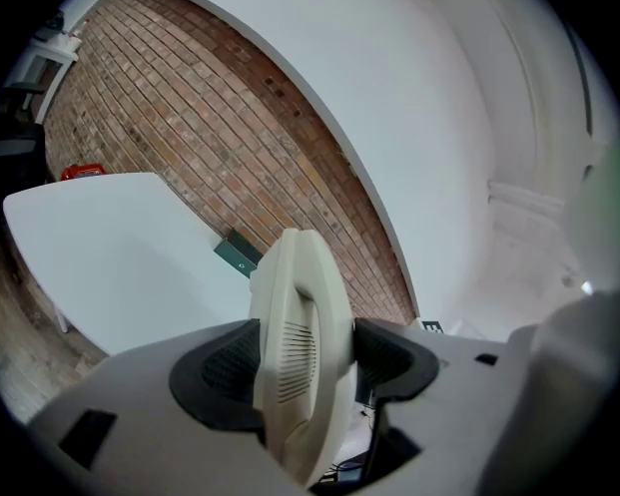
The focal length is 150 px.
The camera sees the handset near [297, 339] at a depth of 87 mm.
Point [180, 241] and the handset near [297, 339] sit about 545 mm from each other.
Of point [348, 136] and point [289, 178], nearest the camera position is point [348, 136].
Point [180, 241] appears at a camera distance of 414 mm.
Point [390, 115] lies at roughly 478 mm from the camera.
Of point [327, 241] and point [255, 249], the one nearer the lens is point [255, 249].
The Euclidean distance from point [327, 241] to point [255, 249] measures 390 mm.
